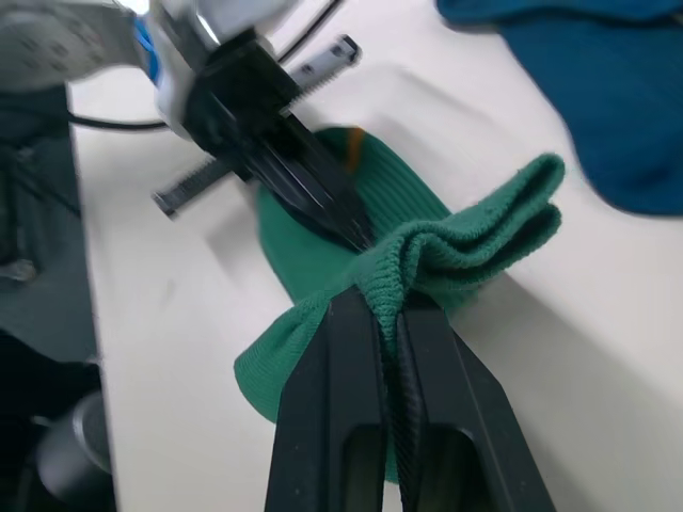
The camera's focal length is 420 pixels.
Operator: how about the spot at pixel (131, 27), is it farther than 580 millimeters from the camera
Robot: No.
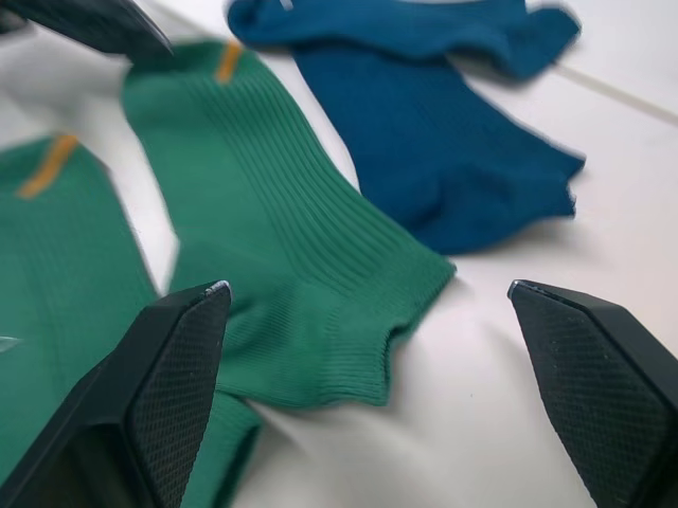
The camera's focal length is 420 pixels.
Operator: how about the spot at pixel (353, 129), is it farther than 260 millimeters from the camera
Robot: No.
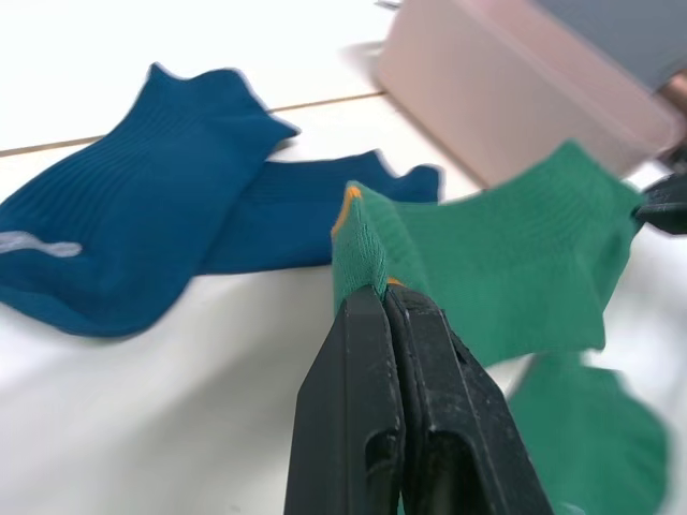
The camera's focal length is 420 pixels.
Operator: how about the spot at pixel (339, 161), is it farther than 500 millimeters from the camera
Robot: No.
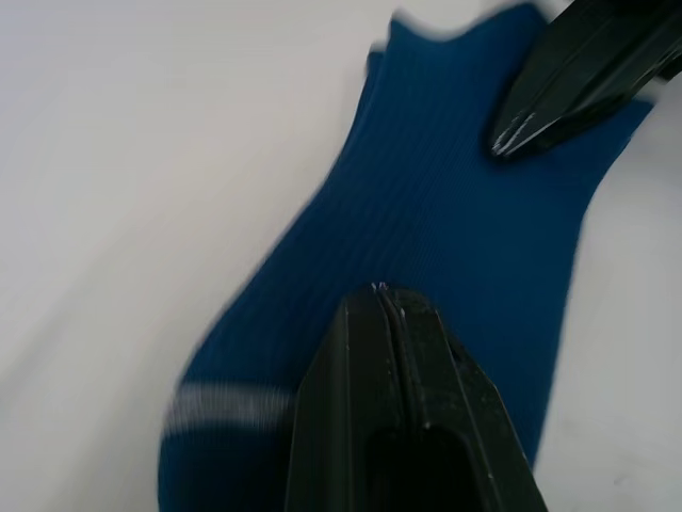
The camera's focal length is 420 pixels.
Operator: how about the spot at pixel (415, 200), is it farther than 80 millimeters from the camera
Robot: Yes.
